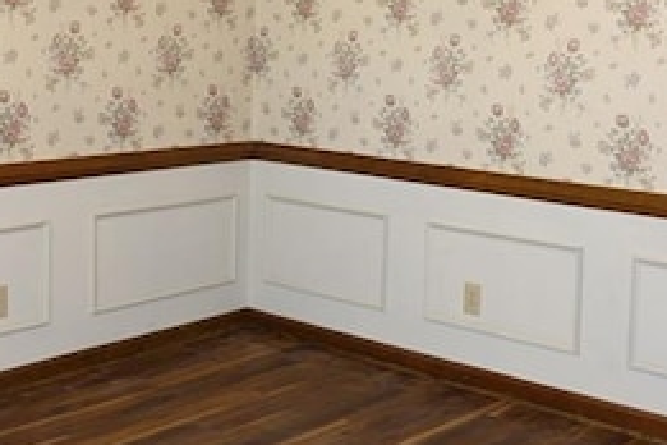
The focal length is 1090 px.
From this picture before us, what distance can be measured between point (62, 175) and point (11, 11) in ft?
2.23

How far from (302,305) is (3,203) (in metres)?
1.52

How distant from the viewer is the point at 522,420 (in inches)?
164

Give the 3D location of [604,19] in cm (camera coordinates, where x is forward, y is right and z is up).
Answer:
(396, 101, 75)

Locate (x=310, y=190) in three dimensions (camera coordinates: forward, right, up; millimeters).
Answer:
(5021, -104, 151)

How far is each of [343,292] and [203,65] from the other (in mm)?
1203

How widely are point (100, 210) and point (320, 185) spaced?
39.7 inches

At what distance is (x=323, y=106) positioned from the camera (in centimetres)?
494

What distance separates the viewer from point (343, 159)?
4881 mm

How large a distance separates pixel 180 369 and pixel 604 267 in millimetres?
1791

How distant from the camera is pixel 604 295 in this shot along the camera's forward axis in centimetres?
410

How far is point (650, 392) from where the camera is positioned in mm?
4018

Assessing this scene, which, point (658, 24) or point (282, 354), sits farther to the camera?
point (282, 354)

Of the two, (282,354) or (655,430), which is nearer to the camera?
(655,430)

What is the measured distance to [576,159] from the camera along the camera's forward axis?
13.5 ft

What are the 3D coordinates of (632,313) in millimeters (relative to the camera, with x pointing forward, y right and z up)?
(4029, 1099, -328)

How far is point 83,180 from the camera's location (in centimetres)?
446

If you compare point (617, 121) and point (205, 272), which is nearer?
point (617, 121)

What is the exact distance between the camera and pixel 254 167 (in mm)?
5197

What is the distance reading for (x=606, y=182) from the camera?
405 cm

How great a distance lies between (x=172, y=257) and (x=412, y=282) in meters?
1.07
